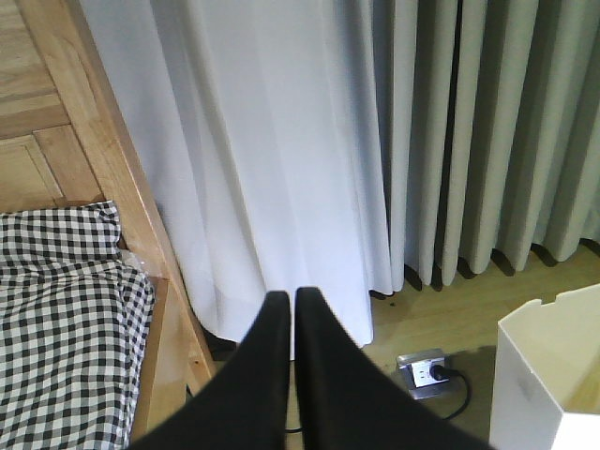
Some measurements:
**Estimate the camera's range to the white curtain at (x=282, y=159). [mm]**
928 mm

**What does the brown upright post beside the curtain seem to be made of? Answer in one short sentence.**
It seems to be made of wood.

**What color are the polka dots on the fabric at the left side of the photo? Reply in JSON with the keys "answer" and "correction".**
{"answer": null, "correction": "The fabric at the left has no polka dots; it has a black and white checked pattern."}

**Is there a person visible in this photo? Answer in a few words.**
No, nobody is visible.

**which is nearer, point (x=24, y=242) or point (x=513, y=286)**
Point (x=24, y=242)

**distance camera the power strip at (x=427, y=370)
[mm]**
1131 mm

